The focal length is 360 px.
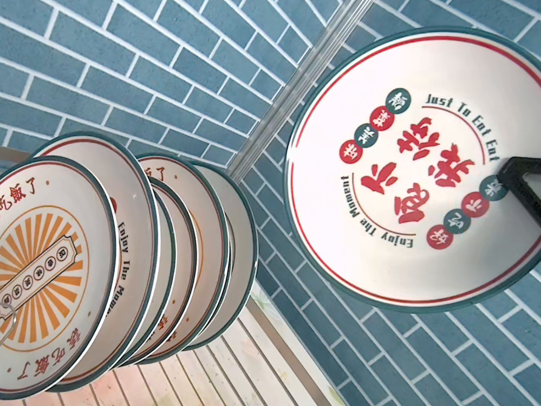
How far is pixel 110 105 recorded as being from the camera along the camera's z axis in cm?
55.3

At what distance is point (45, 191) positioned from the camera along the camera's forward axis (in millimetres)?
287

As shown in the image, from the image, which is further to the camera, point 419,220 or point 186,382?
point 186,382

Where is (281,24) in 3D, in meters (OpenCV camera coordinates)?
(0.010, -0.285, 0.693)

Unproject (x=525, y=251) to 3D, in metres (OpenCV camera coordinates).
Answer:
(0.168, 0.034, 0.279)

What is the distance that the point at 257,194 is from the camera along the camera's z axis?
0.83 meters

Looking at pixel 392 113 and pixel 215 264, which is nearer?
pixel 392 113

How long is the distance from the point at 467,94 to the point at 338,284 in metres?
0.15

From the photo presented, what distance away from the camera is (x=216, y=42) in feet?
2.03

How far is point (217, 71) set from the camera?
658 millimetres

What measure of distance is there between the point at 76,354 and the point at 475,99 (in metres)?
0.32

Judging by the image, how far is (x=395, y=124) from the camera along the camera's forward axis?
11.89 inches

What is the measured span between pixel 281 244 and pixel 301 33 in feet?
1.25

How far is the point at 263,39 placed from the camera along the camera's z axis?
0.69 metres

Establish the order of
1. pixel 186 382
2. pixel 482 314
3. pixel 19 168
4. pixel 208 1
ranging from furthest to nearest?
pixel 482 314 → pixel 208 1 → pixel 186 382 → pixel 19 168

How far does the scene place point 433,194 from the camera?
298 mm

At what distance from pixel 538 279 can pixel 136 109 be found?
2.160 feet
